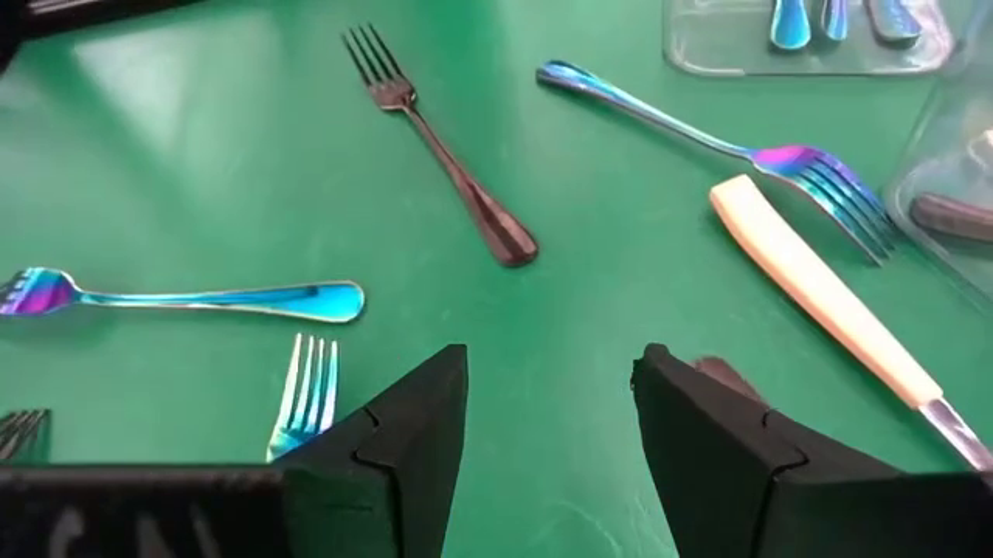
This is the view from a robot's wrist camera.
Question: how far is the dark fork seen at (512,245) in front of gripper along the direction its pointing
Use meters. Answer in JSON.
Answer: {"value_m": 0.13}

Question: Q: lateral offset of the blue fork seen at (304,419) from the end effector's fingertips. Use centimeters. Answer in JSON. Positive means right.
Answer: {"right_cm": -9}

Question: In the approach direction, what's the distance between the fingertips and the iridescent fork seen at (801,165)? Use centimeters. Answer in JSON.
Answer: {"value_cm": 13}

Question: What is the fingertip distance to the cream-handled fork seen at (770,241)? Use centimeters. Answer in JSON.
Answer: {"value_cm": 14}

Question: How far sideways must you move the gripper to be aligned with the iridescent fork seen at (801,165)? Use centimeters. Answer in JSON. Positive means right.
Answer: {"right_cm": 12}

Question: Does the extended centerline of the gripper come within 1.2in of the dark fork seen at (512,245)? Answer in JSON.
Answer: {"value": true}

